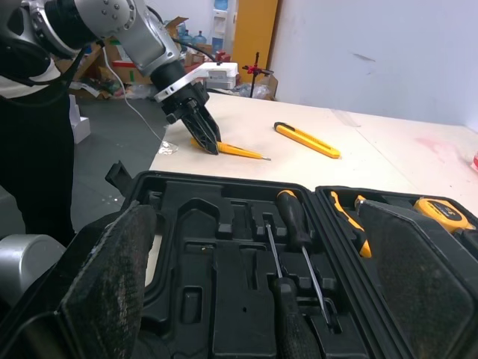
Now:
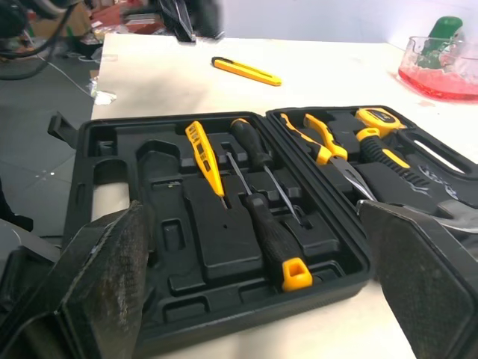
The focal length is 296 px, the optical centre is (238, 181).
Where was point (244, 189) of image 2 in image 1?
[275, 269]
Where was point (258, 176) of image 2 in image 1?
[293, 257]
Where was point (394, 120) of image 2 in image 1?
[461, 218]
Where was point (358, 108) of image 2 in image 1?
[419, 197]
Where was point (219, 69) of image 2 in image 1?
[281, 134]
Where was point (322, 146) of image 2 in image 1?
hidden
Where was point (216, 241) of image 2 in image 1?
[232, 324]
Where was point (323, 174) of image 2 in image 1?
[364, 269]
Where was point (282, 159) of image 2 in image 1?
[322, 243]
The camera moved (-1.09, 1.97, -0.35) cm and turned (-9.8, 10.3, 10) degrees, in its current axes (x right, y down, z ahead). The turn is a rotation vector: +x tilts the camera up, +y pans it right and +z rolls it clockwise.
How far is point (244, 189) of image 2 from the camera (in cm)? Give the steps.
Same point in image 1: (275, 269)
Lens distortion: small
With the camera's turn undone = (275, 269) rotated by (9.8, -10.3, -10) degrees = (231, 213)
Parallax in y = 213 - 189 = 24 px
Pixels from centre = 213 - 181 = 32 px
Depth = (focal length · move down - pixels from centre · move ahead) / parallax = (296 · 1.97 - 32 · (-0.35)) / 24 = (583.12 - (-11.2)) / 24 = 594.32 / 24 = 24.8 cm
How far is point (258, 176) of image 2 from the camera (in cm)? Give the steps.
Same point in image 1: (293, 257)
Lens distortion: small
With the camera's turn undone = (293, 257) rotated by (9.8, -10.3, -10) degrees = (246, 198)
Parallax in y = 198 - 176 = 22 px
Pixels from centre = 198 - 181 = 17 px
Depth = (focal length · move down - pixels from centre · move ahead) / parallax = (296 · 1.97 - 17 · (-0.35)) / 22 = (583.12 - (-5.95)) / 22 = 589.07 / 22 = 26.8 cm
